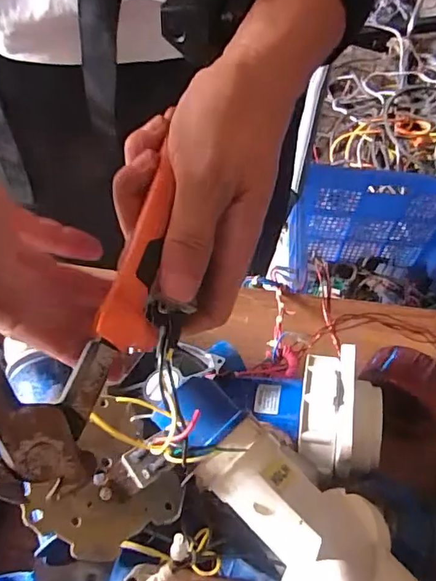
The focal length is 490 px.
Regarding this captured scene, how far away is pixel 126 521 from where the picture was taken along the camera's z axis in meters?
0.276

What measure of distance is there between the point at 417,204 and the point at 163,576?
1.380 metres

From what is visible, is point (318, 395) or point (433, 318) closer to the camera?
point (318, 395)

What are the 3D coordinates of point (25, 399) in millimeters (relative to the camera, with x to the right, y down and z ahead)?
(-146, 84, 376)

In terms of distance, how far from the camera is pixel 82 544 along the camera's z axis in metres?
0.261

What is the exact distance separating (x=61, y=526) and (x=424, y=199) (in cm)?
142.4

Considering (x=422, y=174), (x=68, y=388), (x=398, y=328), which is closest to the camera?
(x=68, y=388)

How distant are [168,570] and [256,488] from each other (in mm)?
66

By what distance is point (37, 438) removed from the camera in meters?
0.175

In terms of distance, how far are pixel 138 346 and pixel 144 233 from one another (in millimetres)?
51

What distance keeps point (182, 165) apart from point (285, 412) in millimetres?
229

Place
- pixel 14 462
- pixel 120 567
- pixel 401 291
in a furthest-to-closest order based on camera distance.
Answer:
pixel 401 291, pixel 120 567, pixel 14 462

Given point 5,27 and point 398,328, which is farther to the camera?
point 398,328

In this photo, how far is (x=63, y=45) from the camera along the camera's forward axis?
41.6cm

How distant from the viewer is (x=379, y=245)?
1.390 meters

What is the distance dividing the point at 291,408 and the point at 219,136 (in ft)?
0.769

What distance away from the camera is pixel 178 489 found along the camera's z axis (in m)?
0.304

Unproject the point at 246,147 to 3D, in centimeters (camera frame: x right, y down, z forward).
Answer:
(1.3, -5.9, 20.8)

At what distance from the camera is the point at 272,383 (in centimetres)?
38.9

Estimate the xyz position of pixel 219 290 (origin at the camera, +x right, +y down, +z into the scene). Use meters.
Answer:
(0.001, 0.001, 0.237)

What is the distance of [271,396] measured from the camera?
0.382 meters

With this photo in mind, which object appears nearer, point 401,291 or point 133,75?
point 133,75

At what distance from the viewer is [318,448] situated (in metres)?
0.343
